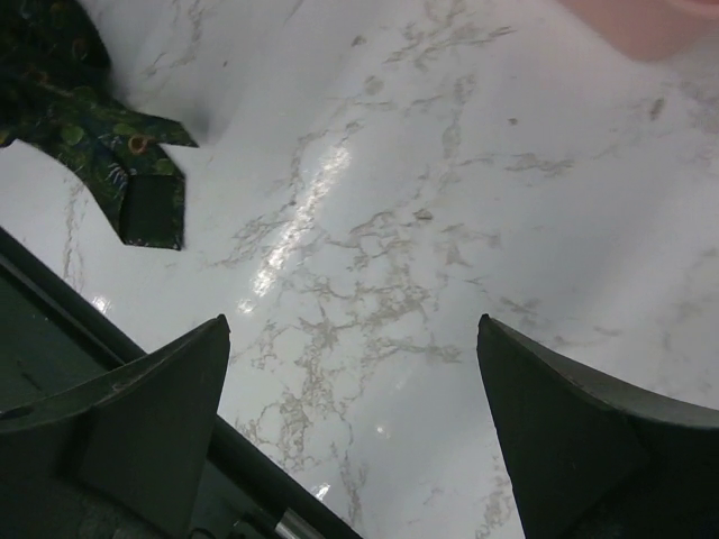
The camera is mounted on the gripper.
Who's farther from the camera here, the point at [43, 343] or the point at [447, 391]?

point at [43, 343]

How far away from the viewer does the point at [252, 496] sit (millimeters)?

360

Compute the depth of the point at [78, 511] in camera coordinates. Give it in millimeters.

70

If I'm looking through this camera, how far away is the point at [511, 237] (millimeters)?

288

Is it more than 500 mm from the camera to the point at [675, 139]? Yes or no?

No

Please determine how far apart the point at [480, 42] and the point at [675, 139] are. Give it in millimeters.

132

